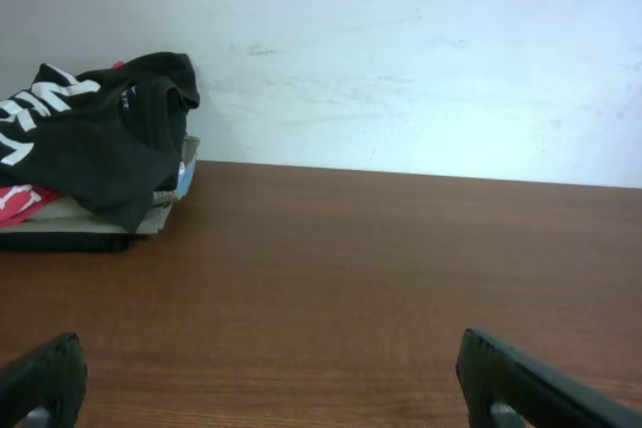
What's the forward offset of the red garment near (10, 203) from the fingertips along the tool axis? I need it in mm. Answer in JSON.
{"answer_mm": 273}
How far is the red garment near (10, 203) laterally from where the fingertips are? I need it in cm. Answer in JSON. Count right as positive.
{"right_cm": -26.3}
